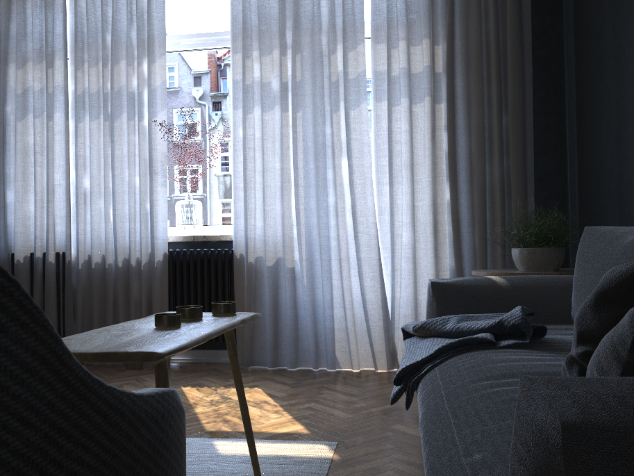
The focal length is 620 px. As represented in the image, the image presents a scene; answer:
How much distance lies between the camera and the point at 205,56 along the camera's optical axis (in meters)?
4.33

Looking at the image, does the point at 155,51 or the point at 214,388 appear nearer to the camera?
the point at 214,388

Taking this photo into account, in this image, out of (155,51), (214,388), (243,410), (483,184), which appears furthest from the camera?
(155,51)

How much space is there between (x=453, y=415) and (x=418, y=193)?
246 centimetres

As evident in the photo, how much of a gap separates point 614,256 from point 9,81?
12.8 feet

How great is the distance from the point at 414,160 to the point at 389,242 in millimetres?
514

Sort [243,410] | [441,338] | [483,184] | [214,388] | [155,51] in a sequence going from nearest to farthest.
[243,410], [441,338], [214,388], [483,184], [155,51]

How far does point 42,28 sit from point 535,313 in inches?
142

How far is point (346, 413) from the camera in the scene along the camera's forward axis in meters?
2.73

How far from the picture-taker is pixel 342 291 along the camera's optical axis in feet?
12.2

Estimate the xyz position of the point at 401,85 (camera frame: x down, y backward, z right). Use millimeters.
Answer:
(-923, -3745, 510)

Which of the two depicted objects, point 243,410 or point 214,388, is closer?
point 243,410

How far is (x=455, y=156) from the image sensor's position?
3.65 m

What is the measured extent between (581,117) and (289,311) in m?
2.02

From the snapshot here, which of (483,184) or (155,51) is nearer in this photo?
(483,184)

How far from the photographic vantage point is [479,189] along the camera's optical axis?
3.63m

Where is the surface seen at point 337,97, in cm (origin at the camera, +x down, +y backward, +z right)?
(-85, -374, 12)

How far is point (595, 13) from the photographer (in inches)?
126

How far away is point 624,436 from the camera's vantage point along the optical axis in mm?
479

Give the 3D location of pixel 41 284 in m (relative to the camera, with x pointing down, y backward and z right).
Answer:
(0.31, -4.07, -1.83)

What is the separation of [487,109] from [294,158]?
1.19 m

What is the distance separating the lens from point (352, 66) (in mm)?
3741

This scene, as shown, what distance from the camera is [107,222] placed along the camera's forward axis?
3946 mm
